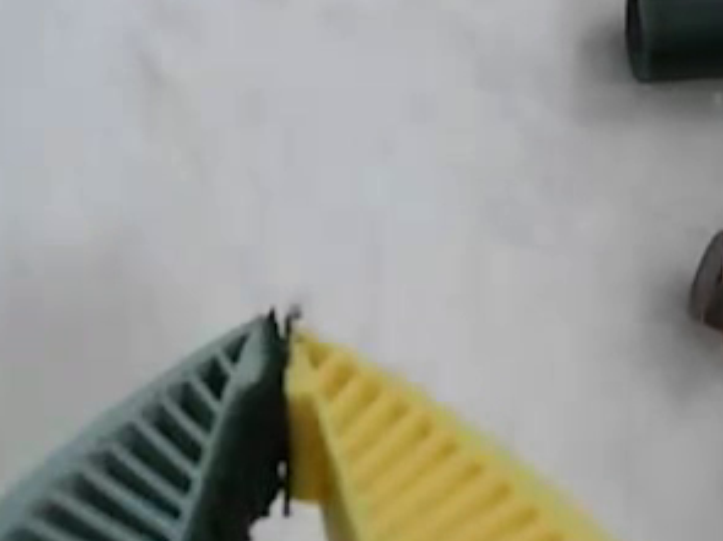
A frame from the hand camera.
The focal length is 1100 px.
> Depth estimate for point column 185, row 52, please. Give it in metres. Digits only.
0.202
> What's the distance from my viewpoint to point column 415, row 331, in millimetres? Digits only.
186
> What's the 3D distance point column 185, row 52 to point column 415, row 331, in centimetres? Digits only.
6.7
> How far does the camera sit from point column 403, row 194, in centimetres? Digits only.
19.0
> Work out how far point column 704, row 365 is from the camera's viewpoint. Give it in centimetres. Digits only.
18.0
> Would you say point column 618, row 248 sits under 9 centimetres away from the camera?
no
